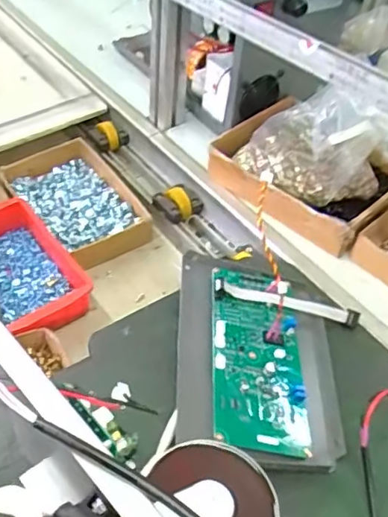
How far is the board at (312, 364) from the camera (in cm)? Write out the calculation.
Edges: (254, 267), (254, 458)
Physical size ~ 19.4 cm
Apparent size = 458 - 267 = 191 px
Focal length ~ 580 px
Depth = focal length * physical size / apparent size = 580 * 19.4 / 191 = 58.9 cm
